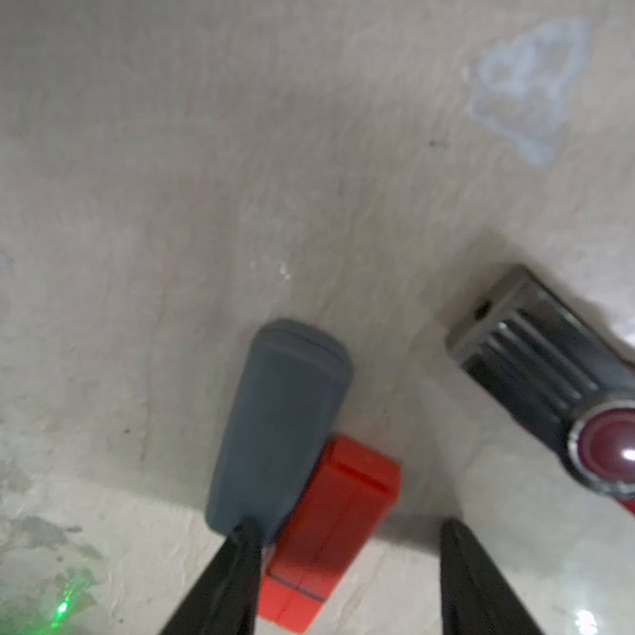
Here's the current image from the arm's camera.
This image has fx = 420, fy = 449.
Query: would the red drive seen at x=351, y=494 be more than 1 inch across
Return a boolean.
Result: False
